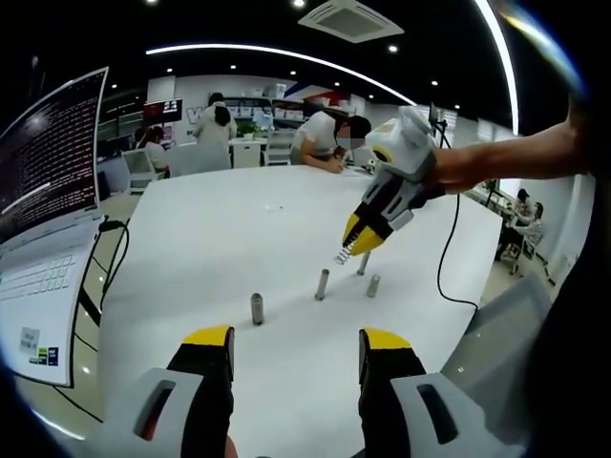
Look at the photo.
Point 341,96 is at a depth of 210.5 inches.
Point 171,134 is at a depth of 94.5 inches.
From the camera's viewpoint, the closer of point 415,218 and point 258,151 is point 415,218.
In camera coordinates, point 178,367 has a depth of 2.1 inches.
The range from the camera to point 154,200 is 24.5 inches.
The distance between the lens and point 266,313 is 11.3 inches.
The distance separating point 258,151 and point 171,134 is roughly 59.1 inches.
